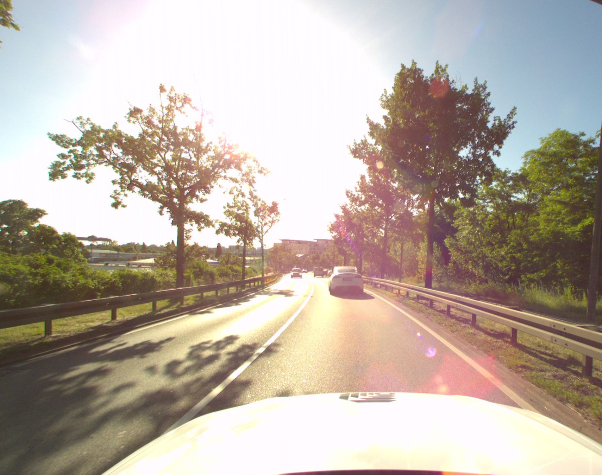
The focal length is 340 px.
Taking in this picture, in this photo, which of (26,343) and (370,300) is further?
(370,300)

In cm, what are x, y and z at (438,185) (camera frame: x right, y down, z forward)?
(580, -218, 1364)

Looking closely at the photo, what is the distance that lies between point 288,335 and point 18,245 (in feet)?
57.8

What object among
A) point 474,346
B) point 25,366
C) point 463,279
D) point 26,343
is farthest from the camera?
point 463,279

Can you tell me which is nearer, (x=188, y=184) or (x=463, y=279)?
(x=188, y=184)

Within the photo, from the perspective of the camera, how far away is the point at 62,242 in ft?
72.5

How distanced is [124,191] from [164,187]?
6.26ft

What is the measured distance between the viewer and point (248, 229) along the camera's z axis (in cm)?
2666

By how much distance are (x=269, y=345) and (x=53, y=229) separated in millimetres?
19436

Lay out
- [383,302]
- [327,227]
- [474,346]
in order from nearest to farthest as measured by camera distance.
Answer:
1. [474,346]
2. [383,302]
3. [327,227]

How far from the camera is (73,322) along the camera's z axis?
987 centimetres

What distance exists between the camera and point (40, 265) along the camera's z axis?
14.0 metres

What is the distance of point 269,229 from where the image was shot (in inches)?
1537

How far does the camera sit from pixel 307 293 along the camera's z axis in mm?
20162

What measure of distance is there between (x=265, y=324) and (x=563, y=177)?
23.9 meters

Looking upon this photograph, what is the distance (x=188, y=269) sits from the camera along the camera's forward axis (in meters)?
29.2

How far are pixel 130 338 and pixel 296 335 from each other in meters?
3.70

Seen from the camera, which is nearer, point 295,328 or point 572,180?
point 295,328

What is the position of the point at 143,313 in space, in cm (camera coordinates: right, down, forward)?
(-486, 243, 1184)

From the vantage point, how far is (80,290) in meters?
14.6

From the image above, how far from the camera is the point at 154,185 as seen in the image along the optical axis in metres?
14.4

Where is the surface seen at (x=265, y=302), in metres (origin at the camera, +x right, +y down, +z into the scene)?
(-1.42, 2.89, 15.55)

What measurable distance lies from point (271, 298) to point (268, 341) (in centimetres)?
1046
